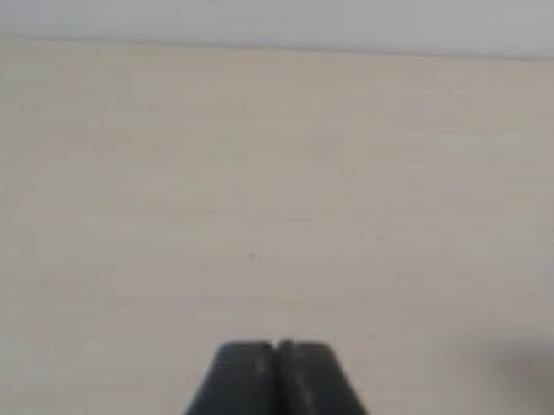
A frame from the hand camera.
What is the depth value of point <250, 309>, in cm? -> Approximately 45.2 cm.
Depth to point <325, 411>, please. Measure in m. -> Looks like 0.098 m.
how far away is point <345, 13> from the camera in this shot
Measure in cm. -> Approximately 67.8 cm.
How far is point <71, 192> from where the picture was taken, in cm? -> The depth is 52.8 cm.
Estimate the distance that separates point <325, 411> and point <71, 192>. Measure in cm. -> The distance is about 44.6 cm.
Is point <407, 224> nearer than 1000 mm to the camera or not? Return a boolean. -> true
